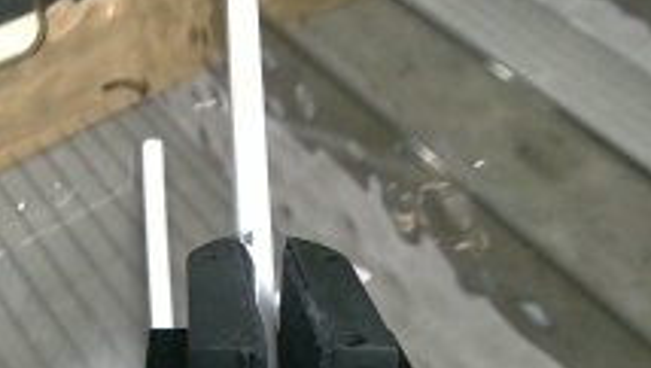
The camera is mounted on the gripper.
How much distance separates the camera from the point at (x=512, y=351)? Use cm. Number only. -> 22.4
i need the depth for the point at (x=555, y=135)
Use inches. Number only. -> 7.3
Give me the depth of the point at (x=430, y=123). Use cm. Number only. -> 21.4
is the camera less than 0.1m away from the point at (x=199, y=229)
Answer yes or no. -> no
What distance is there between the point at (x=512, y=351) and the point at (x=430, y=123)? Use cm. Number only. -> 7.9
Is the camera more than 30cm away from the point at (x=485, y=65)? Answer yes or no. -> no
